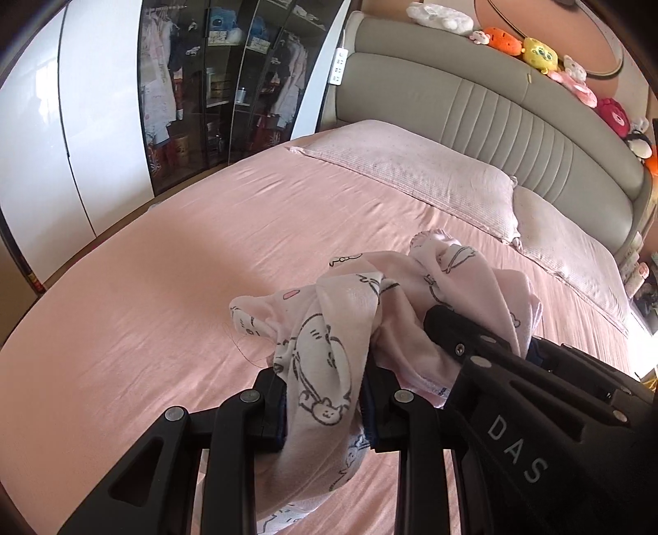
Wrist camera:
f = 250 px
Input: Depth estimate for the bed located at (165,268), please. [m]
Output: 0.345 m.
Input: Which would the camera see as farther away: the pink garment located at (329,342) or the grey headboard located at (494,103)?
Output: The grey headboard.
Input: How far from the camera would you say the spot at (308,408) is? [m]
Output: 0.068 m.
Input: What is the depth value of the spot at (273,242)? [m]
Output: 0.414 m.
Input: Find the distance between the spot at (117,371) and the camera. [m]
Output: 0.223 m.
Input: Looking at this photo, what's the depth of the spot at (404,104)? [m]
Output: 0.763 m.
